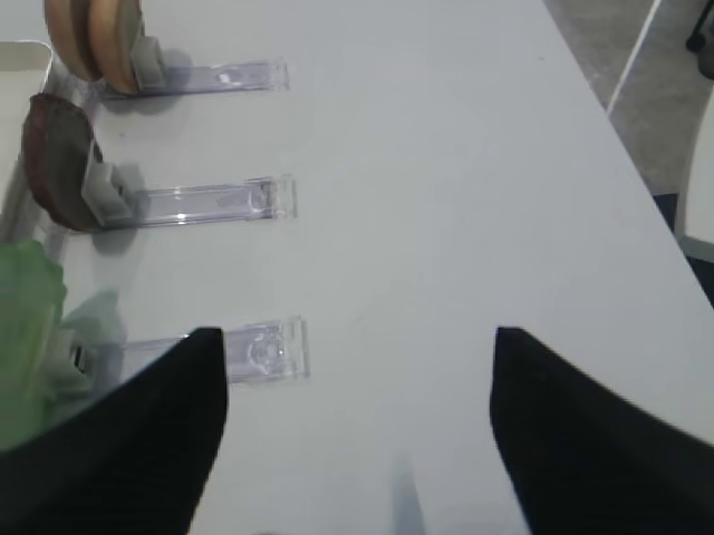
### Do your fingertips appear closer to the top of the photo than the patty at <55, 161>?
No.

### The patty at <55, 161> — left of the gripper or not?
Yes

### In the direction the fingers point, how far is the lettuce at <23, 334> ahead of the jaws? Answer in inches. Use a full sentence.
Counting only the direction the gripper points, the lettuce at <23, 334> is ahead of the jaw tips by 5.7in.

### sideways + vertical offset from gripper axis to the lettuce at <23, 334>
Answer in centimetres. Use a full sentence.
To center the lettuce at <23, 334> on the tool axis, the gripper moves 17.2cm to the left and 7.7cm down.

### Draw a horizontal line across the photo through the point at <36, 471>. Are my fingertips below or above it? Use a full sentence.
In the photo, the fingertips are above the point at <36, 471>.

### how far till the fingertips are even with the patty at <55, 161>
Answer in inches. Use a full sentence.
The approach depth from the fingertips to the patty at <55, 161> is about 8.9in.

